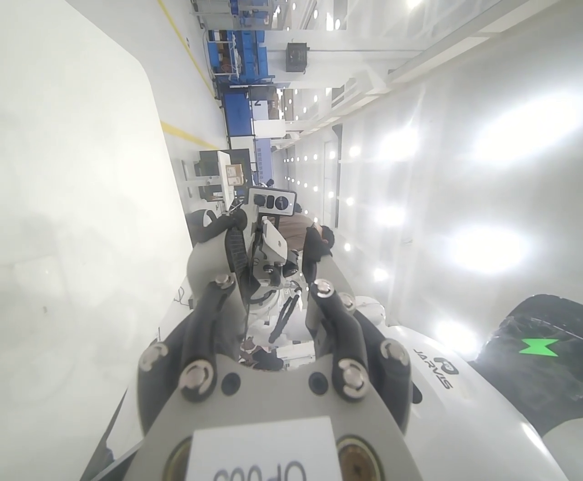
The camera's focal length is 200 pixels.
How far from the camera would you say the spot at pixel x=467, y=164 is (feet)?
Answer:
11.4
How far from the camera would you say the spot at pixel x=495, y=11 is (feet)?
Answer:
9.8
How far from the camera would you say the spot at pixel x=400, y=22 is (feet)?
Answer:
14.0
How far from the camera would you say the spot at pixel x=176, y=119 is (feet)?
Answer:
8.3
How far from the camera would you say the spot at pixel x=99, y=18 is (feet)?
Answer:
4.5
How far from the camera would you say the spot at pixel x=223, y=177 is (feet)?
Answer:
6.8
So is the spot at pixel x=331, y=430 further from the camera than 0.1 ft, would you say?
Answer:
yep
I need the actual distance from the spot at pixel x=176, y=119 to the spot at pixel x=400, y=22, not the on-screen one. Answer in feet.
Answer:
17.1
